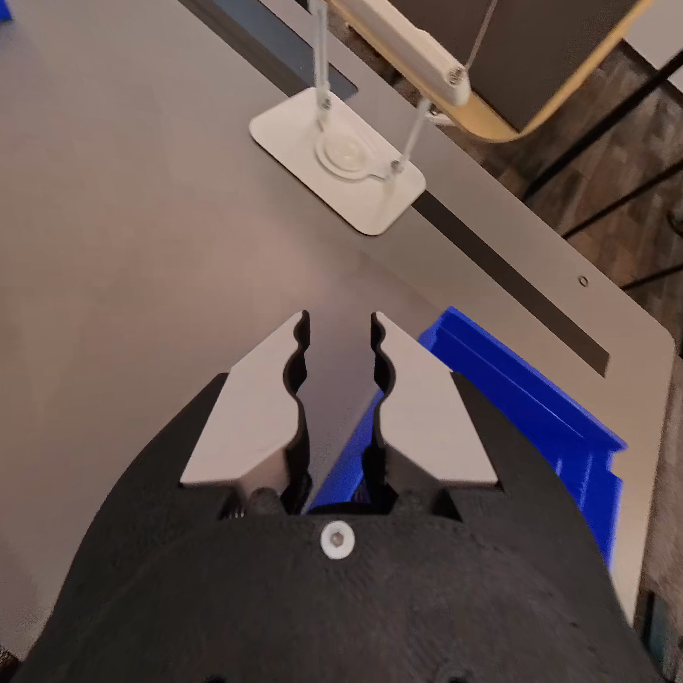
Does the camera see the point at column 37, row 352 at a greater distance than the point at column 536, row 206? no
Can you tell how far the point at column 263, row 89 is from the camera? 407 mm
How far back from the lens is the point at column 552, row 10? 218 mm
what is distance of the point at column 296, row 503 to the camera 266 mm
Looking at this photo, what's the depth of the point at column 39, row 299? 257 mm
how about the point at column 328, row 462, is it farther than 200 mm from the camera yes
